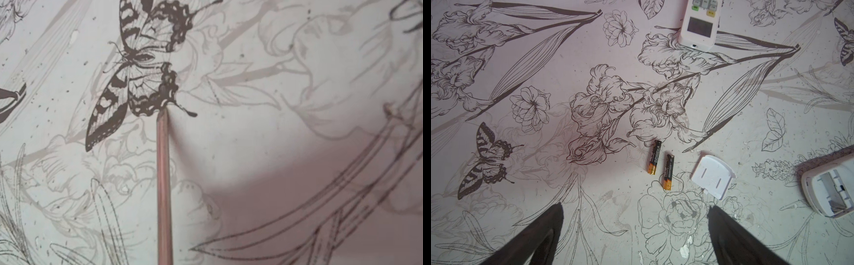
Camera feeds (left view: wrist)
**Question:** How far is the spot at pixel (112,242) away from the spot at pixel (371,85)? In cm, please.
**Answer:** 11.4 cm.

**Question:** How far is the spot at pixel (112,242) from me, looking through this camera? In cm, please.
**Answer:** 14.3 cm.

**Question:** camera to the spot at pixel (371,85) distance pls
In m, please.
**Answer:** 0.104 m.

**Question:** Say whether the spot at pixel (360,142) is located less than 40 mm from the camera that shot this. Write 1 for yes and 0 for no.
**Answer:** 0

